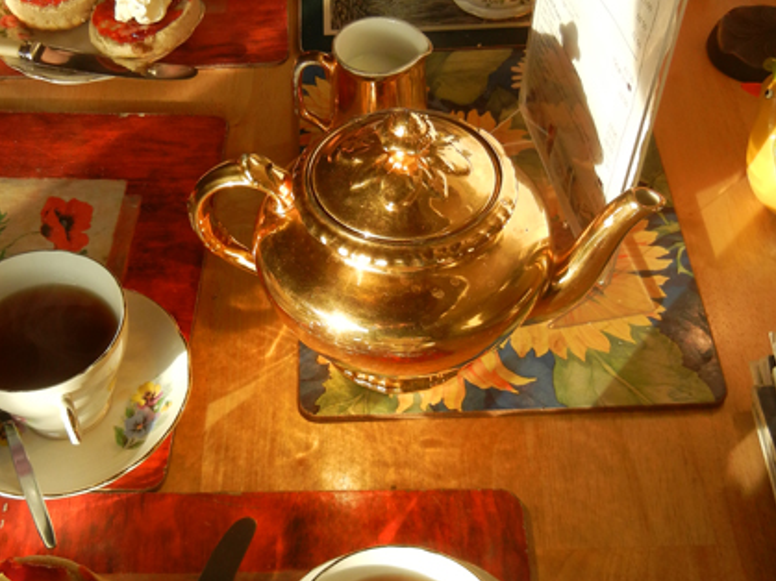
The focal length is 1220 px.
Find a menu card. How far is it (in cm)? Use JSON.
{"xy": [606, 2], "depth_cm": 61.1}
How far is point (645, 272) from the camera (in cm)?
71.3
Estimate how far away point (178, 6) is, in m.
0.850
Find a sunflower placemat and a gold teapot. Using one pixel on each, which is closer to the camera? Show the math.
Sunflower placemat: at (573, 345), depth ≈ 68.9 cm
Gold teapot: at (408, 245), depth ≈ 57.3 cm
Depths: 57.3 < 68.9
Answer: gold teapot
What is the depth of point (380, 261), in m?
0.574
